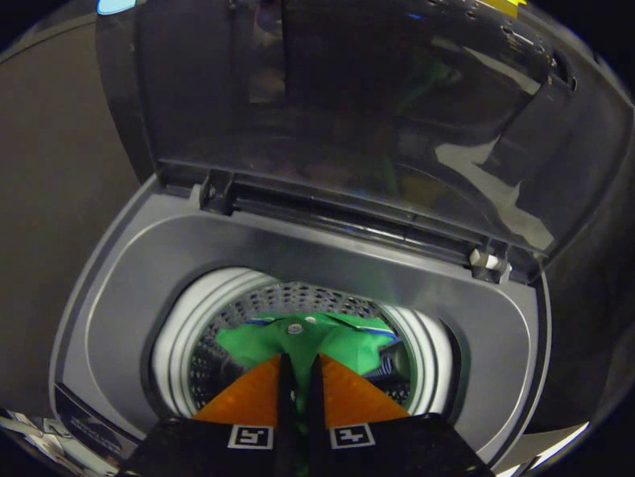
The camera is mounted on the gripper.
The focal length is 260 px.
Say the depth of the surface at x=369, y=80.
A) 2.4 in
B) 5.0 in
B) 5.0 in
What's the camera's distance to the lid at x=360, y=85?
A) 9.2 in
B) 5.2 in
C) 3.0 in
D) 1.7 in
B) 5.2 in
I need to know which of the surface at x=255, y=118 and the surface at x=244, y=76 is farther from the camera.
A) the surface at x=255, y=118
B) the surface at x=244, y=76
A) the surface at x=255, y=118
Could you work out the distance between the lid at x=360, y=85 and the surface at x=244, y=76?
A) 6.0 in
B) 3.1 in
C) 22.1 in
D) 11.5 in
B) 3.1 in
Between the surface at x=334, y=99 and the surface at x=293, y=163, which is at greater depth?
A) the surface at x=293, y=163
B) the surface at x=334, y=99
A) the surface at x=293, y=163
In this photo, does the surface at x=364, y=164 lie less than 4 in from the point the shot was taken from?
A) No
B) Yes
A) No
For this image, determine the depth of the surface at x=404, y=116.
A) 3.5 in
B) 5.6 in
B) 5.6 in
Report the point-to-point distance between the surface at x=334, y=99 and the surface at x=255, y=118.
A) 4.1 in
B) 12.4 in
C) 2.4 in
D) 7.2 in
C) 2.4 in
